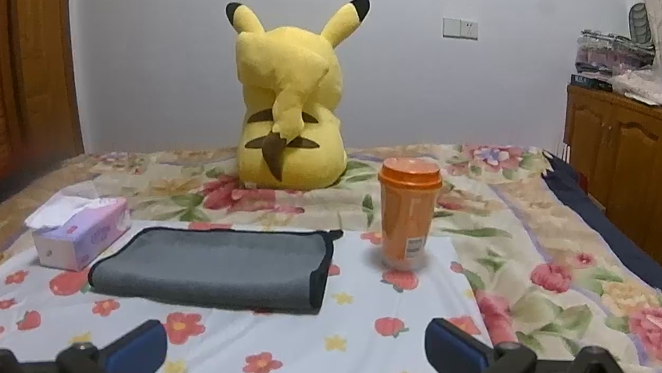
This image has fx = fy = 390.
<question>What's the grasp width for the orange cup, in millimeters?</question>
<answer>About 66mm across.</answer>
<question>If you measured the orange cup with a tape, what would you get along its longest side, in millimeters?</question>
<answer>144mm.</answer>
